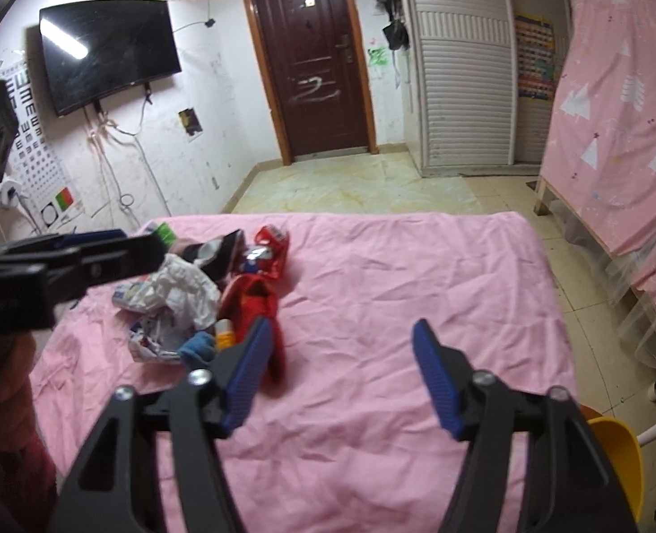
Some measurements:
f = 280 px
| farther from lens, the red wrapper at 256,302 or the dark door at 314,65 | The dark door |
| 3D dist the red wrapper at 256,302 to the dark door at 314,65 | 2.45 m |
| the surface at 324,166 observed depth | 2.34 m |
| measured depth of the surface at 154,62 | 0.95 m |
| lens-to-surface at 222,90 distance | 1.84 m |
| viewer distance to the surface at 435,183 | 1.81 m |
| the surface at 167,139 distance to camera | 1.28 m |
